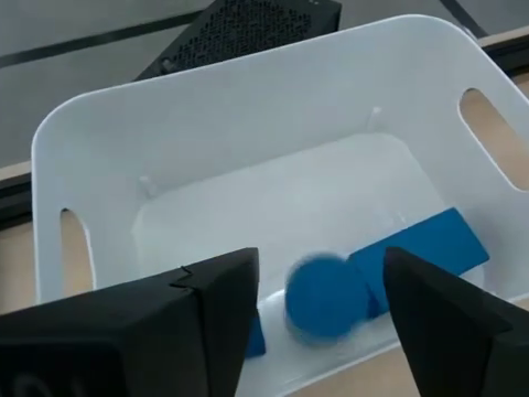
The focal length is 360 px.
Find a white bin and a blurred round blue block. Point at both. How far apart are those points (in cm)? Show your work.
White bin: at (98, 132), depth ≈ 15.9 cm
Blurred round blue block: at (320, 297), depth ≈ 13.0 cm
Gap in the image plane ≈ 11.7 cm
Depth gap = 15.9 - 13.0 = 2.9 cm
Distance = √(gap in the image plane² + depth gap²) = √(11.7² + 2.9²) = 12.1 cm
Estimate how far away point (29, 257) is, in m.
0.20
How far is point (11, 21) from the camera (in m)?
1.54
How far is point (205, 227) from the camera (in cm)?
20.9
